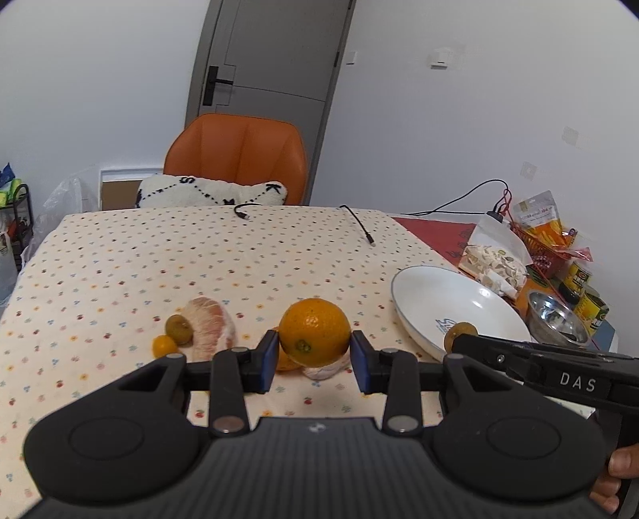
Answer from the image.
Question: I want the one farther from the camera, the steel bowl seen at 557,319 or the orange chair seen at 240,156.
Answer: It would be the orange chair.

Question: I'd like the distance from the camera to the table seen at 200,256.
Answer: 39 centimetres from the camera.

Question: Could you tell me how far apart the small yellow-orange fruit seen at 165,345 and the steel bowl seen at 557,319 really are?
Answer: It comes to 58 centimetres.

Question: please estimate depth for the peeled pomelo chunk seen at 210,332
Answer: 25 centimetres from the camera.

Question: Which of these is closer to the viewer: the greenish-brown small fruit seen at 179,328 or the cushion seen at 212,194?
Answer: The greenish-brown small fruit sits closer.

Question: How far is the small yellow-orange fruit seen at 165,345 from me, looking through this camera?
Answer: The depth is 22 centimetres.

